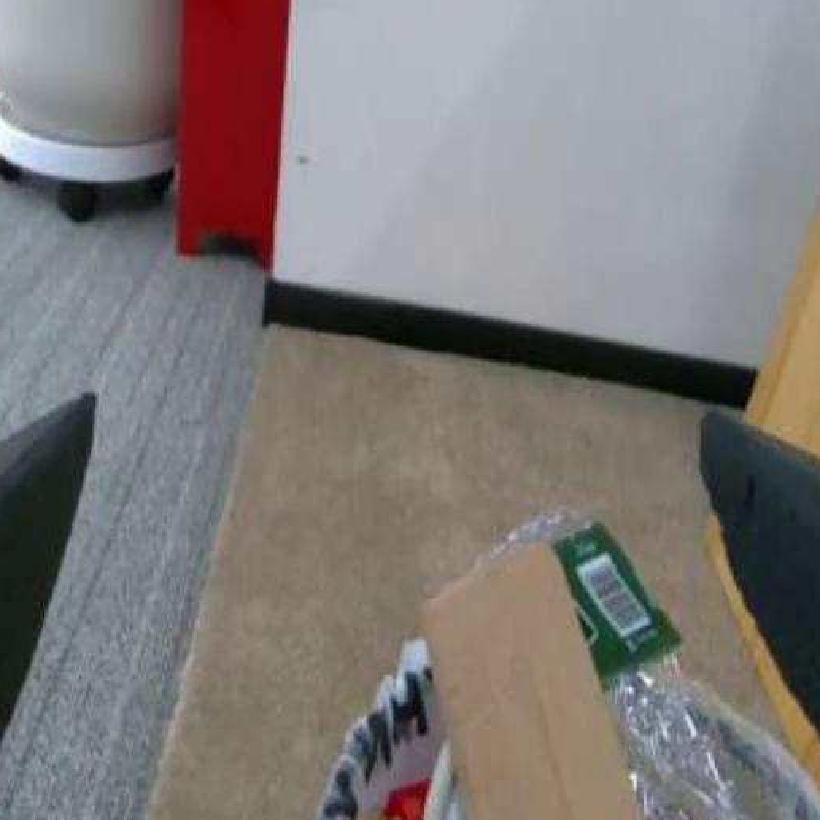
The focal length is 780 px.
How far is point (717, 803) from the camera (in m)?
0.317
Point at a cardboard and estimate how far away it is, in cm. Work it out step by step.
Pixel: (553, 812)
Edge pixels: (460, 787), (616, 738)
Apparent size = √((616 − 460)² + (787 − 738)²) = 164 px
Actual size ≈ 5.9 cm
Depth = focal length × actual size / apparent size = 780 × 5.9 / 164 = 28.1 cm
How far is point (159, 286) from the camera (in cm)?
118.1
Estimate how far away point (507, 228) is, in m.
1.059
